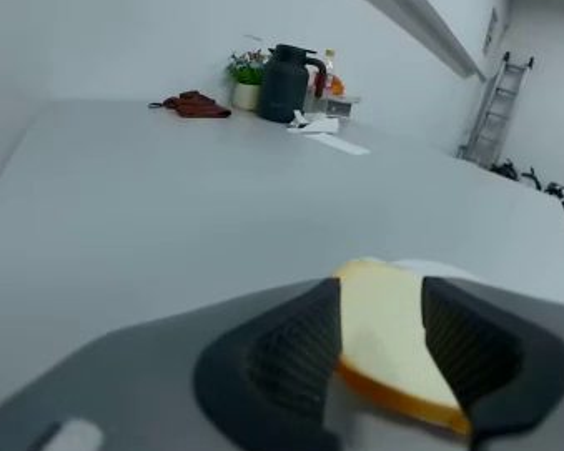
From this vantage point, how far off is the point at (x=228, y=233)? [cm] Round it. 26 centimeters.
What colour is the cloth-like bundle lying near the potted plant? Reddish brown
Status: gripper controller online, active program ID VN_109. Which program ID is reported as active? VN_109
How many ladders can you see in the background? There is one ladder.
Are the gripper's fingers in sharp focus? No, they look blurry
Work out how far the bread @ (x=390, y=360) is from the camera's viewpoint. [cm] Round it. 15 centimeters.
